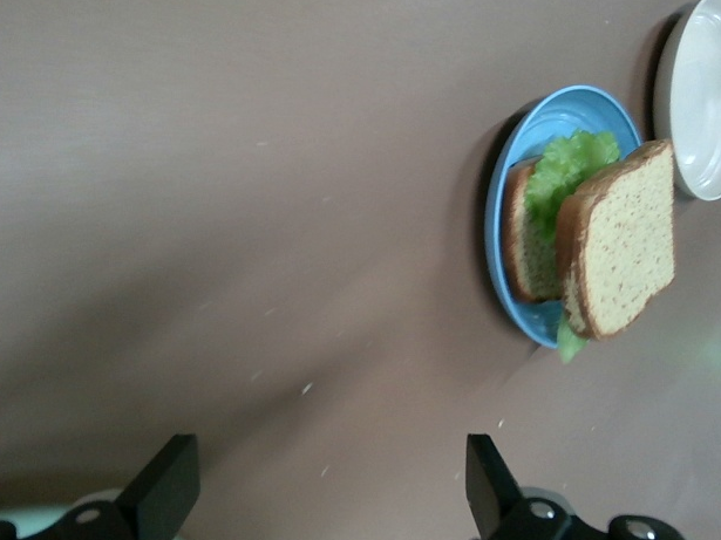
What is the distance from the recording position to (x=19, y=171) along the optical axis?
0.18m

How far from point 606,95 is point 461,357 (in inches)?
8.76

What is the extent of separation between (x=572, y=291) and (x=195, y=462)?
23.8cm

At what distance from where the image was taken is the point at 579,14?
1.162ft

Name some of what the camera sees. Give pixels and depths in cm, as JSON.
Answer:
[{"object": "sandwich", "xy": [596, 253], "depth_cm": 28.2}]

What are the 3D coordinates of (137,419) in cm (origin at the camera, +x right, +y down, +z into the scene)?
(-10.4, 7.0, 21.0)

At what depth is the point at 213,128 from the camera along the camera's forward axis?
21.5cm

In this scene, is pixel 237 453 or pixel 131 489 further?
pixel 237 453

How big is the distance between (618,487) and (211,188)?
51.2cm

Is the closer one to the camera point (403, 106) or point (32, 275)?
point (32, 275)

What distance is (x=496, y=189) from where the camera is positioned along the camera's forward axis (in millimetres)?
292

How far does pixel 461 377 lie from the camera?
327 mm

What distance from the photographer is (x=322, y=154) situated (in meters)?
0.25

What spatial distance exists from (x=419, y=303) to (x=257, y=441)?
12.9 centimetres

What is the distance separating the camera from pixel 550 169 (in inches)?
11.95

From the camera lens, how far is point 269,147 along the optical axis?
231mm

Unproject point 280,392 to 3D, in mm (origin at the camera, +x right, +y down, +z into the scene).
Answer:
(-44, 68, 249)

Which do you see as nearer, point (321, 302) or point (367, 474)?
point (321, 302)
